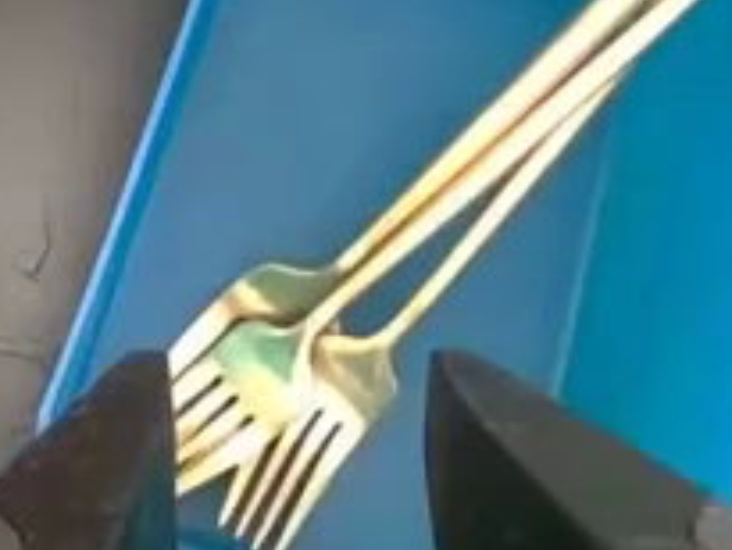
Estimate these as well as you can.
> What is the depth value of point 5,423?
Roughly 250mm.
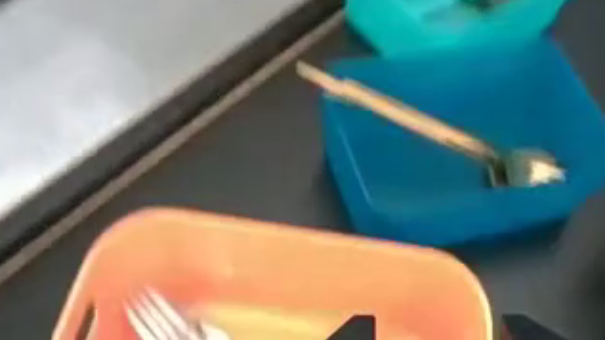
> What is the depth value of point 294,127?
Roughly 482mm.
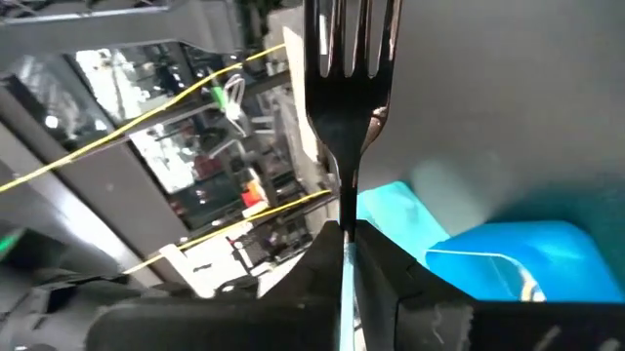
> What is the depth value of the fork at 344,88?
Roughly 91mm.
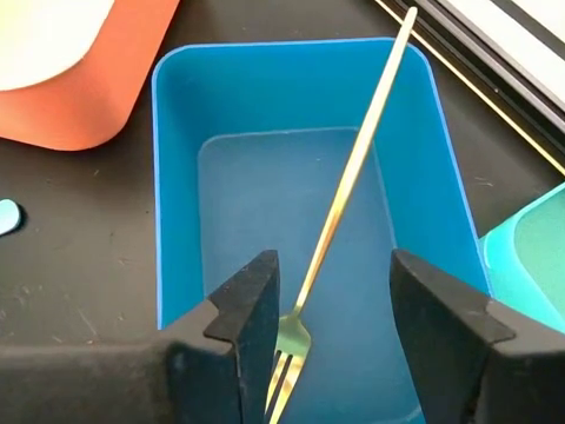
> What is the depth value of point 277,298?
Roughly 95mm.
